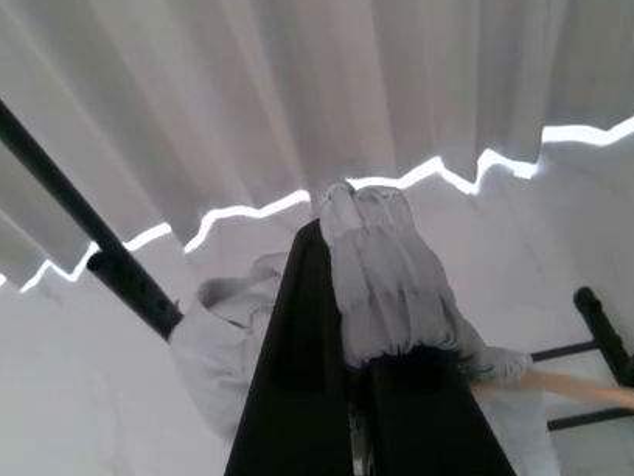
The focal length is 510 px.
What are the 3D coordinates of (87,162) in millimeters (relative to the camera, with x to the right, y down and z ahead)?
(-572, -188, 1242)

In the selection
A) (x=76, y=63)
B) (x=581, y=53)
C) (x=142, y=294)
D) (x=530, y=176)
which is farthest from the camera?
(x=530, y=176)

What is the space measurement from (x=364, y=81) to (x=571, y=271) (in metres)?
0.665

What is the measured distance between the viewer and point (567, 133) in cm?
140.6

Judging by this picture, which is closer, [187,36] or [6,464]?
[187,36]

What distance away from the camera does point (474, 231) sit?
1338mm

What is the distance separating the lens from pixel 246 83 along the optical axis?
1153 millimetres

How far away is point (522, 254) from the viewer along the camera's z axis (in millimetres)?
1276

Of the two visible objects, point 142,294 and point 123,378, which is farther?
point 123,378

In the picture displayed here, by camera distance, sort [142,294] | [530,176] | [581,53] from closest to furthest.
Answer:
[142,294], [581,53], [530,176]

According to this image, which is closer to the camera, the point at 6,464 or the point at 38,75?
the point at 38,75

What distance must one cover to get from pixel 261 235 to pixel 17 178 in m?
0.653

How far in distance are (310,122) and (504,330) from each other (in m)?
0.676

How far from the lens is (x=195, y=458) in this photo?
1.153 m

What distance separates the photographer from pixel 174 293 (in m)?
1.406

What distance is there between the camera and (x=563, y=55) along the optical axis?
3.928ft

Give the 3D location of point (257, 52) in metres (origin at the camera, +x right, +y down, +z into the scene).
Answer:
(-0.126, -0.394, 1.075)

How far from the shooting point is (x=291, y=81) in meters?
1.157

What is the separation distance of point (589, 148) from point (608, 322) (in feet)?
1.733

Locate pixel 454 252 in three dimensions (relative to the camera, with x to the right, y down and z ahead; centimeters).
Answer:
(35.3, 3.9, 131.2)

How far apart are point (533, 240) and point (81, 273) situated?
1278 millimetres

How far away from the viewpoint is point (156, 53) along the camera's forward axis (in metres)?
1.053

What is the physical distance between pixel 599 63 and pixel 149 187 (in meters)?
1.145
